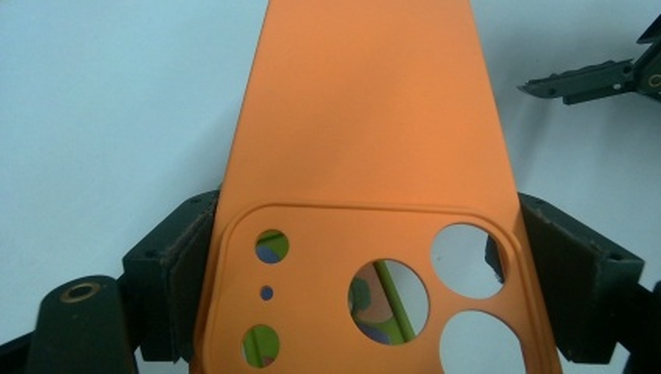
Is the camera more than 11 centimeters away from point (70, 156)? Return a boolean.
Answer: True
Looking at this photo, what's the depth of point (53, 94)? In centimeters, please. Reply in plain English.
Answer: Along the camera's viewing axis, point (53, 94) is 22.4 centimeters out.
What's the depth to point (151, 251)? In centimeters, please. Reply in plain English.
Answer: The estimated depth of point (151, 251) from the camera is 6.5 centimeters.
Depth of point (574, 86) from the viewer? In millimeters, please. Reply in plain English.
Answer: Point (574, 86) has a depth from the camera of 148 millimeters.
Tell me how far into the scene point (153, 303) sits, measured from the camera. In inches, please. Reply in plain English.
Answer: The depth of point (153, 303) is 2.5 inches.
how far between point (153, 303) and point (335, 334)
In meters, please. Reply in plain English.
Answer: Measured point to point, point (153, 303) and point (335, 334) are 0.036 meters apart.
